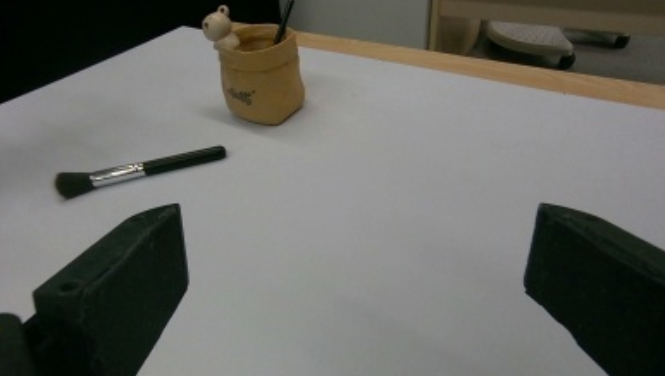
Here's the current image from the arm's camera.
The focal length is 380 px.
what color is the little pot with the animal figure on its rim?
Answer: tan or yellowish brown
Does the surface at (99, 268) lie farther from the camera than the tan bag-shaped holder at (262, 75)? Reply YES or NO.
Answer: NO
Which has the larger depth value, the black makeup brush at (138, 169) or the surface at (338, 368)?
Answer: the black makeup brush at (138, 169)
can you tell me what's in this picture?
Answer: a white tabletop with a makeup brush lying on it and a tan bag-shaped holder with a small animal figure, seen between two dark gripper fingers.
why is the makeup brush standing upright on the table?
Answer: it isn't standing up, it's lying flat on the table.
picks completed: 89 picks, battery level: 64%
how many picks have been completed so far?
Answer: 89 picks have been completed so far.
